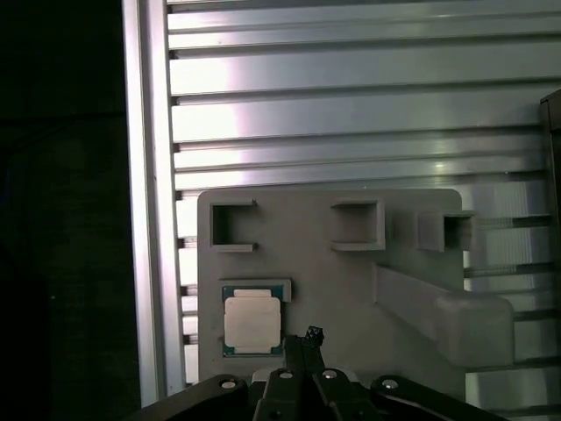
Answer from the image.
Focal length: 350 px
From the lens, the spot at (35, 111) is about 112.6 centimetres away.
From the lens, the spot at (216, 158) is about 29.2 centimetres away.
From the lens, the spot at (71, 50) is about 112.7 centimetres away.
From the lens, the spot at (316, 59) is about 29.4 centimetres away.
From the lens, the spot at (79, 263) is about 111.7 centimetres away.
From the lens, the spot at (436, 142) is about 29.4 centimetres away.
